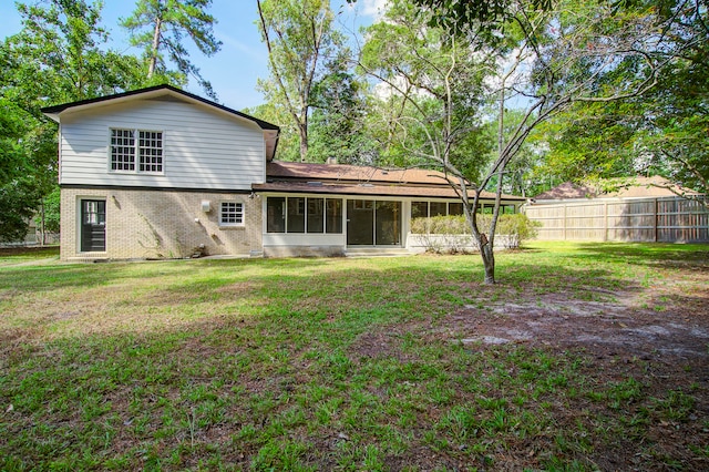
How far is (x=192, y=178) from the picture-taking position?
13.4 metres

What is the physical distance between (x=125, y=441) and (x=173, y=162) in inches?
502

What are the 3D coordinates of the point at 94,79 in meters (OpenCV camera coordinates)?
(-13.70, -8.27, 19.00)

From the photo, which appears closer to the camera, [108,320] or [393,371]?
[393,371]

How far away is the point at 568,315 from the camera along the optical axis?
495cm

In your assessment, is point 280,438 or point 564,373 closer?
point 280,438

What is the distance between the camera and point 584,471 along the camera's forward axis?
1.94 m

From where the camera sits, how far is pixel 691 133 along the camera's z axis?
7812 millimetres

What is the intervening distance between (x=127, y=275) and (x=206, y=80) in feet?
68.5

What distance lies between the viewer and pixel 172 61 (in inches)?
920

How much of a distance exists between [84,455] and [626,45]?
8590 millimetres

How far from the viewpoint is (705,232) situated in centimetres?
1545

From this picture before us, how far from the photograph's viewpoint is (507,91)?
328 inches

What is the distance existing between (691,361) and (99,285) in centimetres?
942

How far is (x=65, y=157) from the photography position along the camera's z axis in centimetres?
1224

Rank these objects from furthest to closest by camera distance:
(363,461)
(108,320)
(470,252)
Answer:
(470,252), (108,320), (363,461)

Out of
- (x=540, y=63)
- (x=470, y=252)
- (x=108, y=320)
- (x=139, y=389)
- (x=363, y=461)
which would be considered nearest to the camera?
(x=363, y=461)

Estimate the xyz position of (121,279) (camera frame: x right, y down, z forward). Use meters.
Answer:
(-5.36, 1.01, 8.28)

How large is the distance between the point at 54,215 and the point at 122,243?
1841 centimetres

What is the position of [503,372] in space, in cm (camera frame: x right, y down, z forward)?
(130, 119, 314)

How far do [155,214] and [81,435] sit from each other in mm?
12195

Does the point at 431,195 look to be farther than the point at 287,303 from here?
Yes

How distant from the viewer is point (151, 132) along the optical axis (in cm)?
1302
